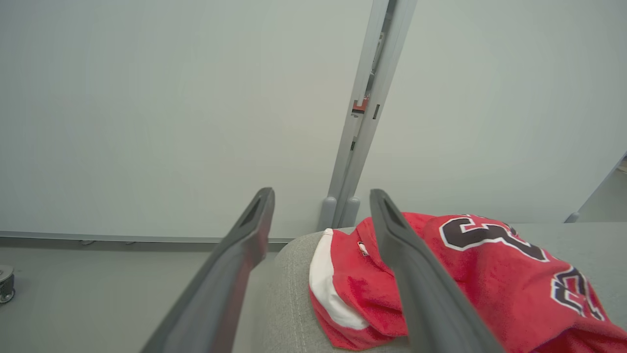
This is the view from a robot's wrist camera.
Need the closer of pixel (223, 37) and pixel (351, 130) to the camera.
A: pixel (223, 37)
B: pixel (351, 130)
A

When you look at this photo, can you tell me which of the two, pixel (118, 119) or pixel (103, 255), is positioned farther away from the camera that took it?
A: pixel (118, 119)
B: pixel (103, 255)
B

How far from the camera would you say pixel (526, 132) is?
A: 1157 millimeters
B: 669 millimeters
C: 1999 millimeters
D: 3455 millimeters
B

Calculate the distance from pixel (223, 37) to pixel (404, 141).
A: 773 millimeters
B: 474 millimeters
C: 179 millimeters
D: 291 millimeters
B

